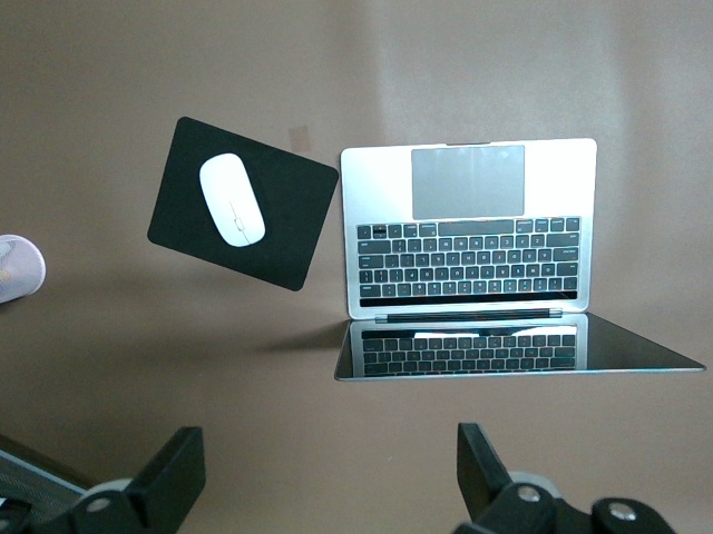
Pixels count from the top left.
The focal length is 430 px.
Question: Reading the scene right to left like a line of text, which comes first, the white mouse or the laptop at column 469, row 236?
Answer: the laptop

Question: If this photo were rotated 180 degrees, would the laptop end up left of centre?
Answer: yes

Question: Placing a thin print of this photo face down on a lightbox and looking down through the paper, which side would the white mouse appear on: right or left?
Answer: right

